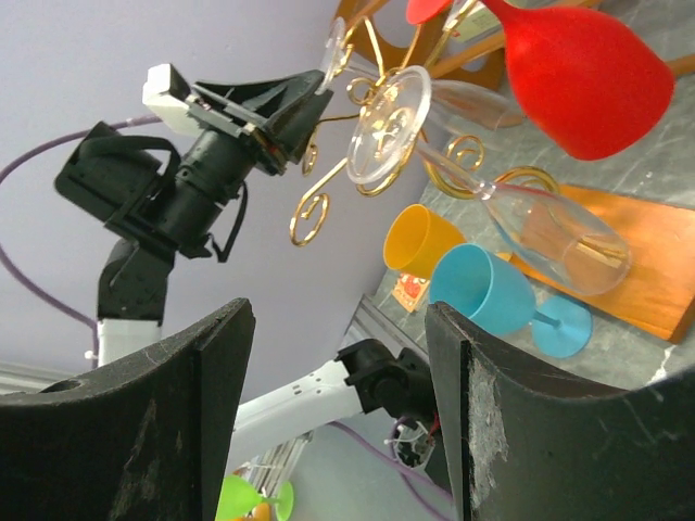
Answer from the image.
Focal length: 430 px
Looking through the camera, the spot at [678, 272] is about 0.385 m away.
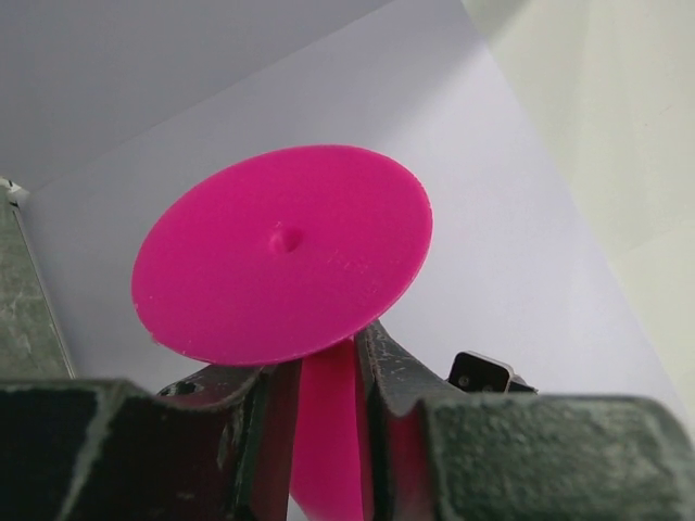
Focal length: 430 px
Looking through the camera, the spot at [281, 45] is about 0.746 m away.
